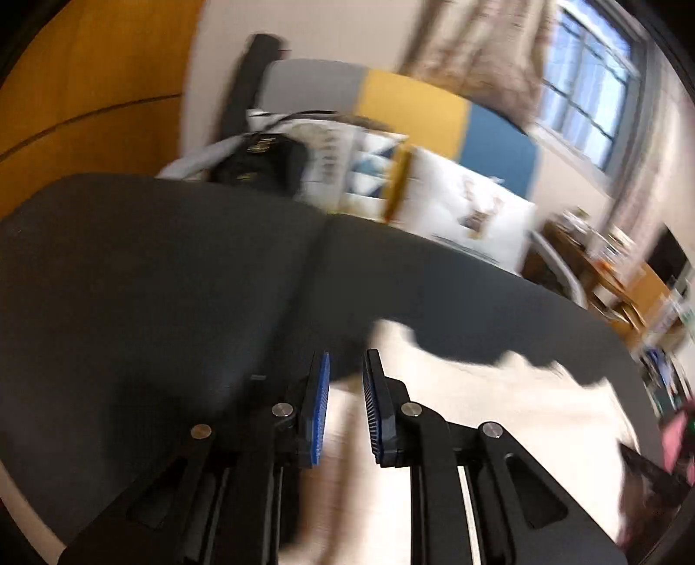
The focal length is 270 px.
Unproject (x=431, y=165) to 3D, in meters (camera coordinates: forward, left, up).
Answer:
(0.760, -0.287, 0.407)

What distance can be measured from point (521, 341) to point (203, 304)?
0.395 meters

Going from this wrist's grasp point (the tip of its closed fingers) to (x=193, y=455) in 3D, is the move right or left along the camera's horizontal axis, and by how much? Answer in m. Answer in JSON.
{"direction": "left", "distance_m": 0.039}

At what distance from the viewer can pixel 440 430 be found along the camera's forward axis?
0.216 feet

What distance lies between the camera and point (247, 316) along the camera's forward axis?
0.786ft

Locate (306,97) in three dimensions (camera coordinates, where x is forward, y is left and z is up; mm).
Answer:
(762, 129, 692)

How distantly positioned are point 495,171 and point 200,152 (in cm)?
101.4

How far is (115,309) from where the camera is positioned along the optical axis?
0.195 metres

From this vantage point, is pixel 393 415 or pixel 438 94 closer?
pixel 393 415

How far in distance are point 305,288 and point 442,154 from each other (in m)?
0.811

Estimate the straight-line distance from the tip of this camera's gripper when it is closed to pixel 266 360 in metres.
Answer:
0.104

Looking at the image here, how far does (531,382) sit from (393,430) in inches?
9.68

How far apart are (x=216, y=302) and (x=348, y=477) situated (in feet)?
0.645

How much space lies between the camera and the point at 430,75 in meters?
0.782

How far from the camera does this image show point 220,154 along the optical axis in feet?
2.254

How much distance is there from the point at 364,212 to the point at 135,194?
0.652 metres

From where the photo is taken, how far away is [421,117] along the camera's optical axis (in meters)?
0.764

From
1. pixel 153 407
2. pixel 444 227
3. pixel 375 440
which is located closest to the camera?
pixel 375 440

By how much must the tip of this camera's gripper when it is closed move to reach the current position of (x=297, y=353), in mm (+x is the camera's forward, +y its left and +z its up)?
(93, 38, -19)

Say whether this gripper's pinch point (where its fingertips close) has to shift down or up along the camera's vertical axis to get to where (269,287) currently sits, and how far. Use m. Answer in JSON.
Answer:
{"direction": "up", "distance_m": 0.039}

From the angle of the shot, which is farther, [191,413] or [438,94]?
[438,94]

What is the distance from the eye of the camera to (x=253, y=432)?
0.065 meters

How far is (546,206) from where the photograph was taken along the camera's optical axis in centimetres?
109.4

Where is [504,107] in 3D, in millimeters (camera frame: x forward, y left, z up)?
(717, -639, 723)

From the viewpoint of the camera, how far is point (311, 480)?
0.120 m

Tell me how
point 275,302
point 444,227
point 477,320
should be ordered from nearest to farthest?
point 275,302, point 477,320, point 444,227

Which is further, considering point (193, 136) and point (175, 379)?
point (193, 136)
